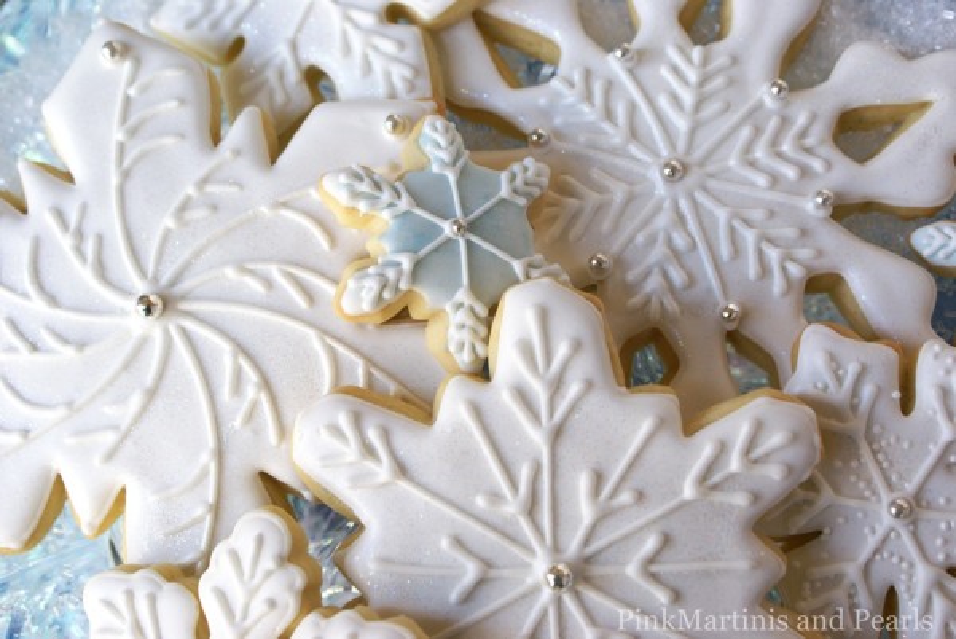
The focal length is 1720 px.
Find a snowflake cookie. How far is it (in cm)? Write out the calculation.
Pixel: (440, 239)
Endpoints: (443, 118), (446, 367)
Size in pixels = sqrt((446 - 443)^2 + (367 - 118)^2) = 249 px
Actual size ≈ 4.6 cm
Depth = focal length * actual size / size in pixels = 1720 * 4.6 / 249 = 31.8 cm
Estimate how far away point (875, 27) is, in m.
0.376
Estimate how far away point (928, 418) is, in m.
0.321
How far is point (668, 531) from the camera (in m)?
0.304
